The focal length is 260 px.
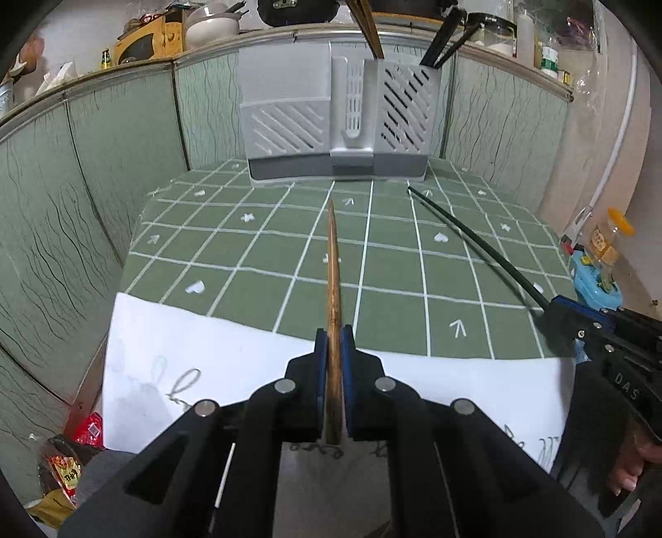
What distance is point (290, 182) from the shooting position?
0.303 metres

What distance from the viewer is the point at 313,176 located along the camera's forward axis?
0.991ft

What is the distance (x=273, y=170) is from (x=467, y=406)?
0.999 ft

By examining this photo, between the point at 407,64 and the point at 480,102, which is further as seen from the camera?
the point at 480,102

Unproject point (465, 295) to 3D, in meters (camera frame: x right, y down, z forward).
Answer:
(0.102, 0.016, 0.175)

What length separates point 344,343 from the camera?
4.13 inches

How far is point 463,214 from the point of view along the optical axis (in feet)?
0.855

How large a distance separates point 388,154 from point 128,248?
2.494ft

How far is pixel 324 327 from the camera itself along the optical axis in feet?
0.508

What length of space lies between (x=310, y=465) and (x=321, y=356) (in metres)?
0.057

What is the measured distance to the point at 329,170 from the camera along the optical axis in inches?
11.71

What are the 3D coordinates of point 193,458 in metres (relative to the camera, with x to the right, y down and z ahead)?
(-0.036, 0.048, 0.046)

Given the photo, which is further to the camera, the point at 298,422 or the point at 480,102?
the point at 480,102

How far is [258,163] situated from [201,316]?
20.5 cm

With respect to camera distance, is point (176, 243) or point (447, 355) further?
point (176, 243)

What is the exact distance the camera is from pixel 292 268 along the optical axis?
0.192 meters

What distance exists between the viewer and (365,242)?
215mm

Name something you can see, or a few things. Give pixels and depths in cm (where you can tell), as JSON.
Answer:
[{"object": "wooden chopstick", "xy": [332, 265]}, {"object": "grey utensil holder", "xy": [337, 120], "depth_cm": 25.7}]
